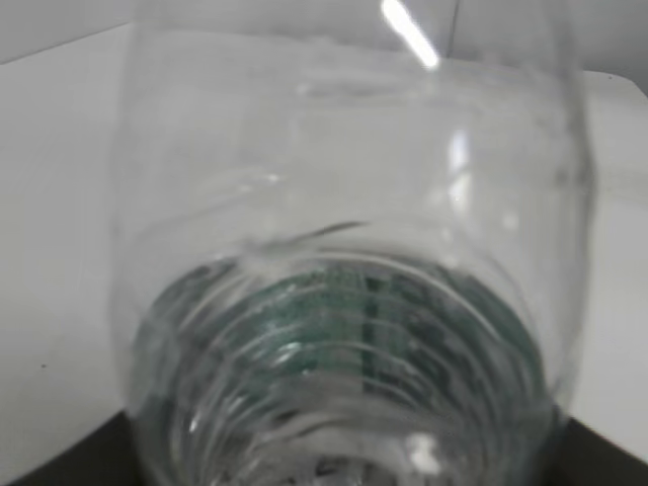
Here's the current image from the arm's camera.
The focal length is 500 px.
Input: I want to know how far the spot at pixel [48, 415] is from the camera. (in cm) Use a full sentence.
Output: The spot at pixel [48, 415] appears at a camera distance of 15.7 centimetres.
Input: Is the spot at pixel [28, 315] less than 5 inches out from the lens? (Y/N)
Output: N
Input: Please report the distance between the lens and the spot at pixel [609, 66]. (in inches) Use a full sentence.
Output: The distance from the camera to the spot at pixel [609, 66] is 21.3 inches.
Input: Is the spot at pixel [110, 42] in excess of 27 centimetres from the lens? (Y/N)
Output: Y
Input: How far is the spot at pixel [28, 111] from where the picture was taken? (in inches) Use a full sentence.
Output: Measured from the camera, the spot at pixel [28, 111] is 13.8 inches away.
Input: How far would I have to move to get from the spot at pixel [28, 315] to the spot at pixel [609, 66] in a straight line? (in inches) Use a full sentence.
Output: As the crow flies, the spot at pixel [28, 315] to the spot at pixel [609, 66] is 23.0 inches.
